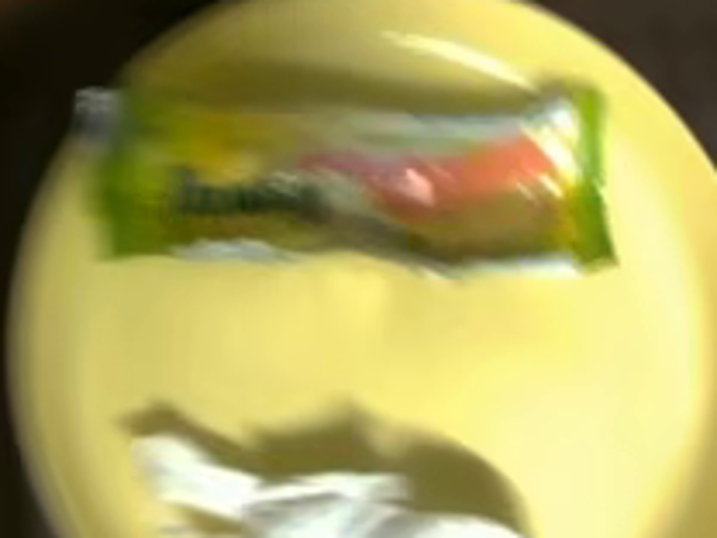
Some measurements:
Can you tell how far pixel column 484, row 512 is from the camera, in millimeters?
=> Maybe 285 mm.
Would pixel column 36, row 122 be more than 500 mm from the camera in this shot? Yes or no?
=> No.
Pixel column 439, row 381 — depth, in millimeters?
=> Its depth is about 290 mm.
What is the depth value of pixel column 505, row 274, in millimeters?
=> It's roughly 295 mm from the lens.
